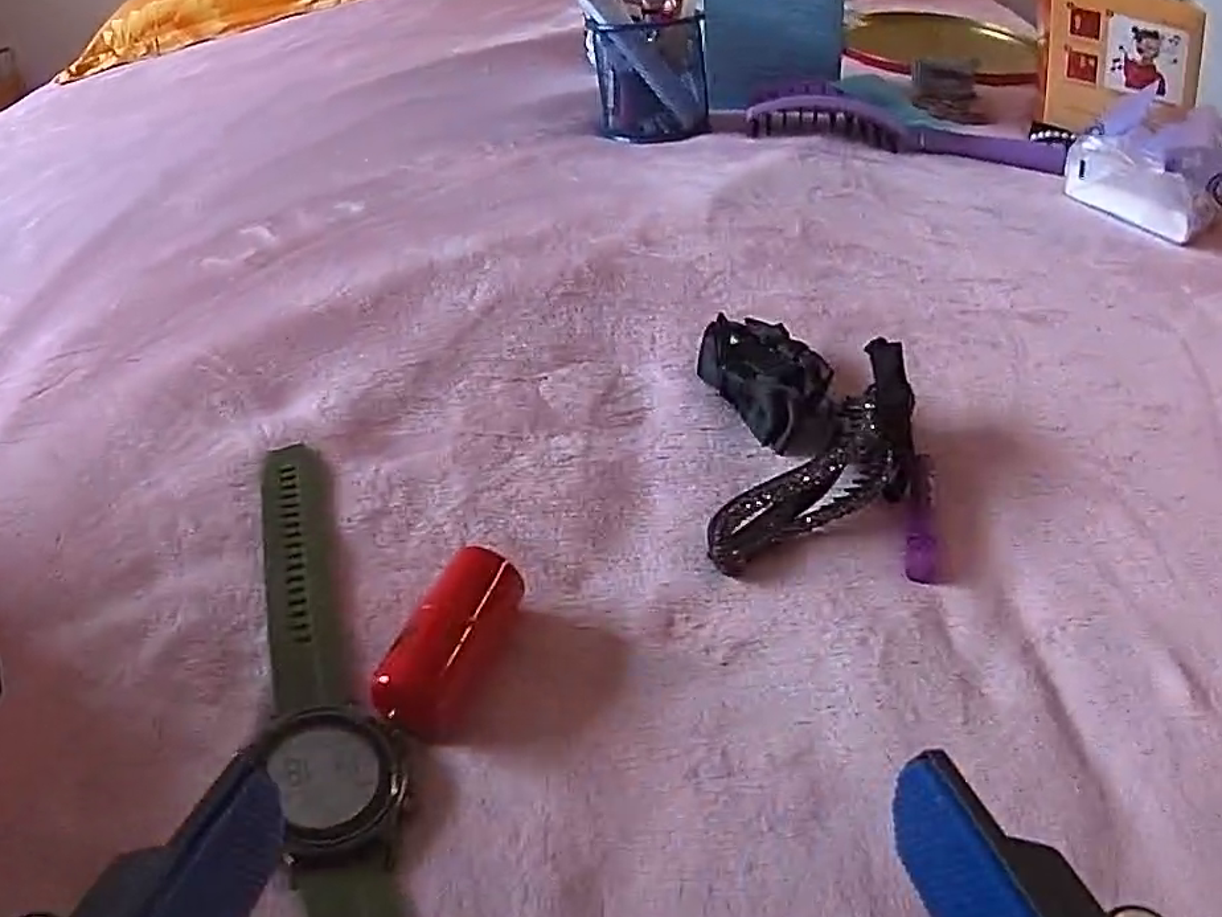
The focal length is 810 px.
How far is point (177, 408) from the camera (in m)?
0.309
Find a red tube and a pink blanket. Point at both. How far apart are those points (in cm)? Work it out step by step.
Red tube: at (426, 684), depth ~ 20.6 cm
Pink blanket: at (1205, 660), depth ~ 20.5 cm
Offset across the image ~ 24.1 cm
Depth offset = 20.6 - 20.5 = 0.1 cm
Total distance = sqrt(offset across the image**2 + depth offset**2) = sqrt(24.1**2 + 0.1**2) = 24.1 cm
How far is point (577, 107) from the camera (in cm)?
58.9
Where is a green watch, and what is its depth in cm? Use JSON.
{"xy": [337, 768], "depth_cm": 19.7}
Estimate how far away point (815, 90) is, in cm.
53.5
